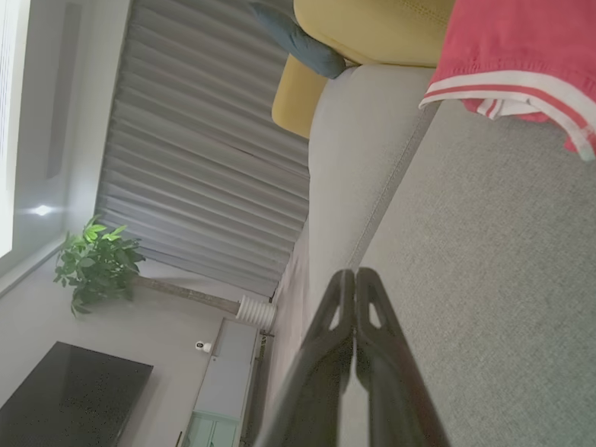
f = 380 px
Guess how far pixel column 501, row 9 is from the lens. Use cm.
Depth: 19.2 centimeters.
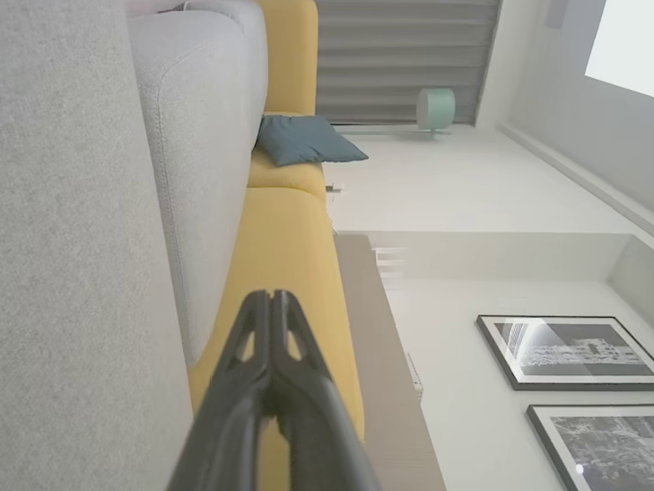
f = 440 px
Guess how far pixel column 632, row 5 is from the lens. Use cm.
Depth: 263.8 centimeters.
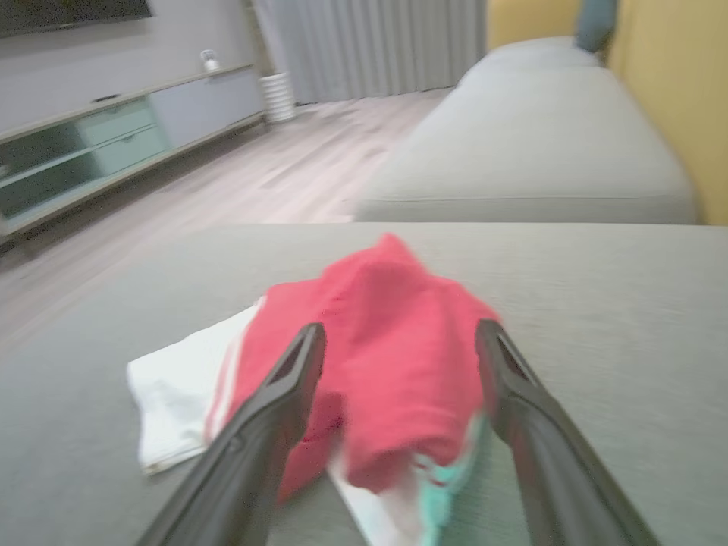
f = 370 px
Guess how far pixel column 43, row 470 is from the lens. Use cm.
Depth: 27.7 centimeters.
